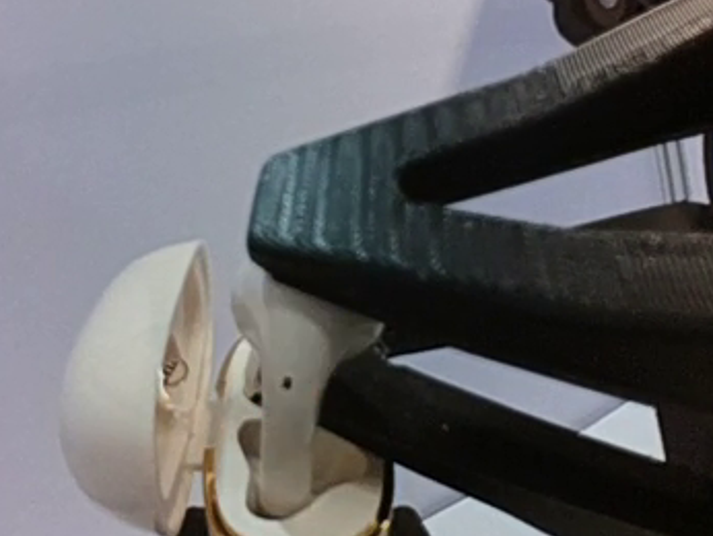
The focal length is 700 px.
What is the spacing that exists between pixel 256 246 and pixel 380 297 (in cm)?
1.4

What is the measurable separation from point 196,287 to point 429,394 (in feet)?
0.11

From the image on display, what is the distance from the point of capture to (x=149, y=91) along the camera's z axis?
561mm

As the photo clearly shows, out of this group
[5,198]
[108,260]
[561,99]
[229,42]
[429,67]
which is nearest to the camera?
[561,99]

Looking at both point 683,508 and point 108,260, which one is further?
point 108,260

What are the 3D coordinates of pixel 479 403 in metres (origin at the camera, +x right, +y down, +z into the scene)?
(0.014, 0.015, 0.078)

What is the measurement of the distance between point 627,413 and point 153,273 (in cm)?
87.4

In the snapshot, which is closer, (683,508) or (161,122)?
(683,508)

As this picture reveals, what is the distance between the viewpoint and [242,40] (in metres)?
0.60

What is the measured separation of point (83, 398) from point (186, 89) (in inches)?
21.47

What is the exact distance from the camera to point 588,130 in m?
0.07

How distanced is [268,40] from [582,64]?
0.58m

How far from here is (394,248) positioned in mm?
64

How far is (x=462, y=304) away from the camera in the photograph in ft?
0.20

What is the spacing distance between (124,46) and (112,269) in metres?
0.19

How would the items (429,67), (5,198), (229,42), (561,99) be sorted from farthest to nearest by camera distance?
(429,67), (229,42), (5,198), (561,99)

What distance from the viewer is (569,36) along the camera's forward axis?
15.2 cm

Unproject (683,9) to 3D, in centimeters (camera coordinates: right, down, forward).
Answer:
(4.0, -2.9, 7.4)

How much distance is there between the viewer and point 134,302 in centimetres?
7.9

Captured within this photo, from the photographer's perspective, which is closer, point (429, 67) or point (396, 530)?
point (396, 530)

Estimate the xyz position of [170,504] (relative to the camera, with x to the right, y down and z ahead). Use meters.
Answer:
(-0.020, 0.027, 0.074)

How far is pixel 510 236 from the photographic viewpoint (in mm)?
62

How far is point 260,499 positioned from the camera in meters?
0.07
